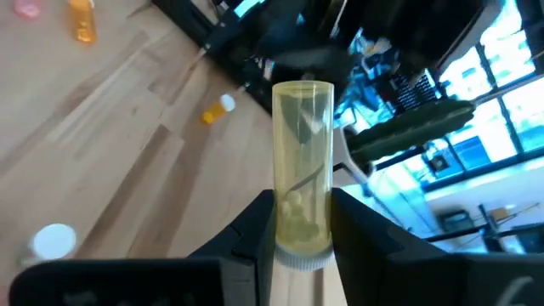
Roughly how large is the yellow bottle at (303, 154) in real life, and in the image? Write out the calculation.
Real span ≈ 7.0 cm
Endpoints: (303, 81), (303, 269)
Span in the image = 269 - 81 = 188 px
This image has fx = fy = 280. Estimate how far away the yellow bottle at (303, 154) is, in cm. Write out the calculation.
Distance = focal length × real span / span in the image = 280 × 7.0 / 188 = 10.4 cm
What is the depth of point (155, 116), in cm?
40.2
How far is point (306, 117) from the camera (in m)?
0.102
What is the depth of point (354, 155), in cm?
56.5
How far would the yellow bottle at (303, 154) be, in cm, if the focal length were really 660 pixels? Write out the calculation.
Distance = focal length × real span / span in the image = 660 × 7.0 / 188 = 24.6 cm
